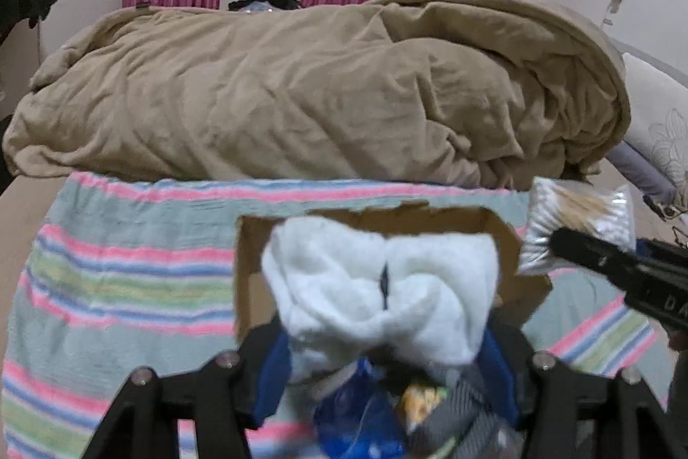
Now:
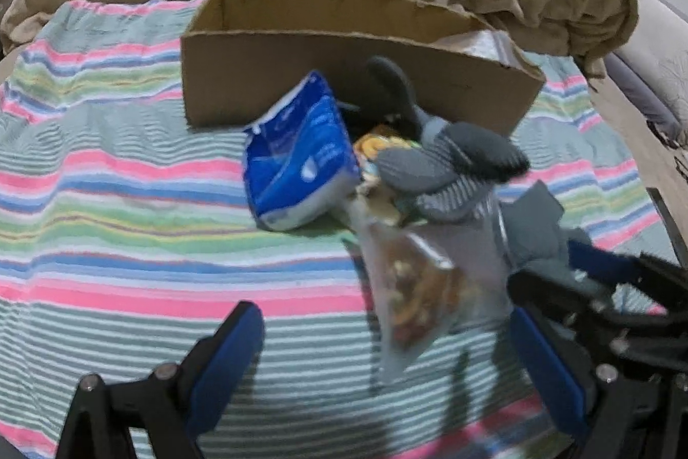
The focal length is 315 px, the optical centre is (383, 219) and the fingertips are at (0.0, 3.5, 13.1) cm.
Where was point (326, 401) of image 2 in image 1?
out of view
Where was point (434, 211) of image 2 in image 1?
out of view
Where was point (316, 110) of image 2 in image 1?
[371, 408]
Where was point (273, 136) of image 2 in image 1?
[337, 415]
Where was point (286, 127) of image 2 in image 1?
[348, 413]
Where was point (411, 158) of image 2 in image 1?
[442, 414]
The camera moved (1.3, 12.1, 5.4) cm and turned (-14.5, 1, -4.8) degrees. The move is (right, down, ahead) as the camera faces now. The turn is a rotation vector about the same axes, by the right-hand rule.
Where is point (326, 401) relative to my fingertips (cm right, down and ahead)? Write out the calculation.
Same point in image 1: out of view, so can't triangulate
Depth by eye ≈ 11.8 cm
Right of the camera ≈ -2.4 cm
Down from the camera ≈ 7.8 cm
From the fingertips = (right, down, depth) − fingertips = (-2.4, 7.8, 11.8) − (0.0, 3.5, 13.1) = (-2.4, 4.3, -1.3) cm
Would the fingertips close on that exact spot? no
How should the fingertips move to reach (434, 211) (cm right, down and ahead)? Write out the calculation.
Same point in image 1: out of view, so can't triangulate
Depth by eye ≈ 14.2 cm
Right of the camera = (x − centre x) × depth ÷ focal length = (434 − 383) × 14.2 ÷ 315 = 2.3 cm
Down from the camera = (y − centre y) × depth ÷ focal length = (211 − 219) × 14.2 ÷ 315 = -0.4 cm
From the fingertips = (right, down, depth) − fingertips = (2.3, -0.4, 14.2) − (0.0, 3.5, 13.1) = (2.3, -3.9, 1.1) cm
Would the fingertips close on that exact spot? no
